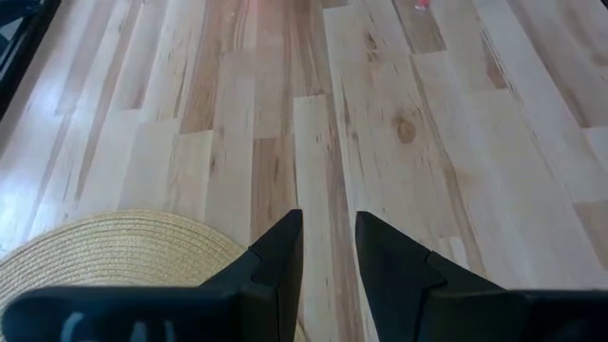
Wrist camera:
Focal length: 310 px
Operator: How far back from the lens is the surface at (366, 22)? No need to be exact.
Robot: 0.38 meters
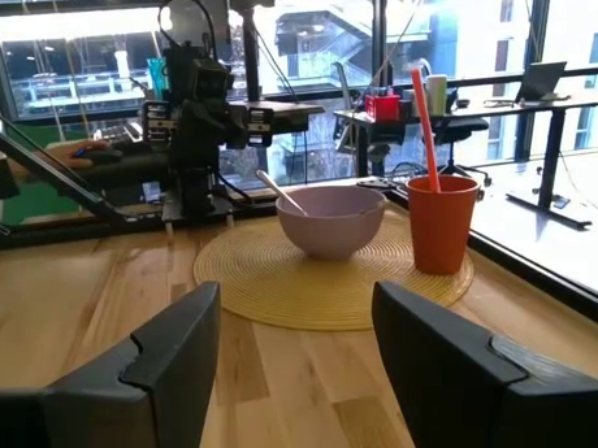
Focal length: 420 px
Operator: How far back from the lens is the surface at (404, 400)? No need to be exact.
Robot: 0.09 meters
